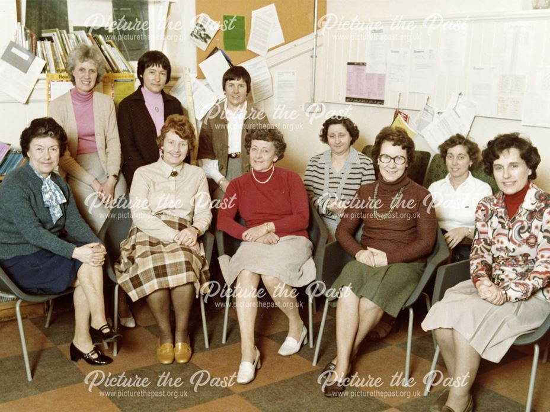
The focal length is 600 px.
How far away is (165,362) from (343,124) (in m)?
1.68

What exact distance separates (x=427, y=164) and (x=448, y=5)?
3.57 feet

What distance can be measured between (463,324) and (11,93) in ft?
9.07

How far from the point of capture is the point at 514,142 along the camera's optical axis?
8.75 ft

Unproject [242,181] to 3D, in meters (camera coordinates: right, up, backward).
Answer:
(-0.18, 0.14, -3.36)

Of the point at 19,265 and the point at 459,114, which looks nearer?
the point at 19,265

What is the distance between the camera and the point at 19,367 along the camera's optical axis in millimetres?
2972

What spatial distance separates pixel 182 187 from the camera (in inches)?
130

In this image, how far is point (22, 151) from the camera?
3036mm

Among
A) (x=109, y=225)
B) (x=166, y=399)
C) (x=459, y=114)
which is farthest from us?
(x=459, y=114)

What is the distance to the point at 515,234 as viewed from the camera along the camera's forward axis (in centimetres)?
264

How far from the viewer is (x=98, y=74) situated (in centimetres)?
350

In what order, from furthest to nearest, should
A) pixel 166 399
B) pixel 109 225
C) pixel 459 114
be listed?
pixel 459 114, pixel 109 225, pixel 166 399

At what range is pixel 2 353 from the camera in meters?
3.13

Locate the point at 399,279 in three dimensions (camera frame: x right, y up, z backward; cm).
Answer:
(59, -35, -286)

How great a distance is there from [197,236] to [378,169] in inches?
55.7

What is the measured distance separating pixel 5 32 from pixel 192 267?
178 centimetres

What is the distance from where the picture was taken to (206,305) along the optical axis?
12.6ft

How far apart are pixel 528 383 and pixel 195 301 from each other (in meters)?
2.06

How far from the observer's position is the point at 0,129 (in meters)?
3.51

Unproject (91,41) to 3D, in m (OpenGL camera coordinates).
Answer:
(-1.15, 1.03, -3.78)

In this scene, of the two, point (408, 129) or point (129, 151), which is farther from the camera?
point (408, 129)

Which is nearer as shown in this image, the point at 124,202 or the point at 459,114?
the point at 124,202
